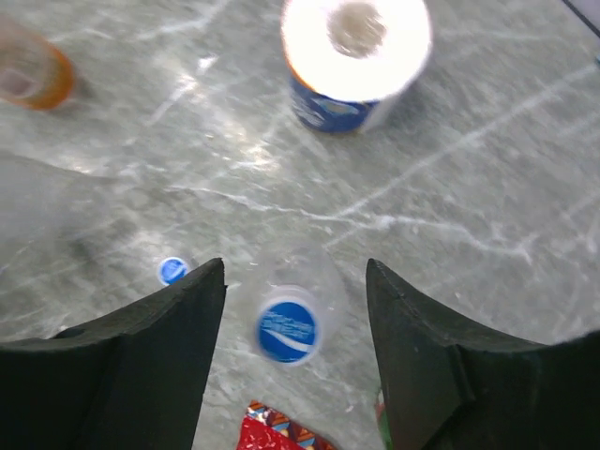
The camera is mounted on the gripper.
> Do I correct left or right to get aligned with the bottle at (36, 72)?
Left
> How far from the camera would you say the bottle at (36, 72) is?
30.6 cm
